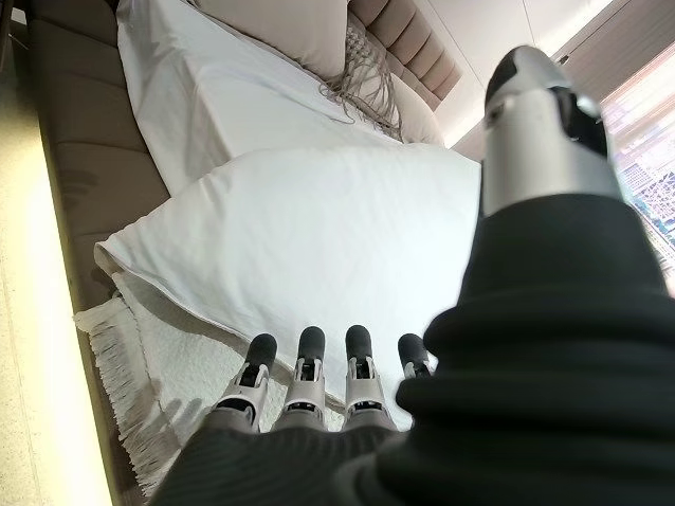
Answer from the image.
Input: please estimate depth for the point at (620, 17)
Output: 219.9 cm
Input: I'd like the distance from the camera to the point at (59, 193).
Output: 50.3 cm
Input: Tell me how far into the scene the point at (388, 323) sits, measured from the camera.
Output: 39.7 cm
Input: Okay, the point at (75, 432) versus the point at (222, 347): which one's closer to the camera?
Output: the point at (222, 347)
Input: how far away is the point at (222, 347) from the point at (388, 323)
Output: 19.7 cm
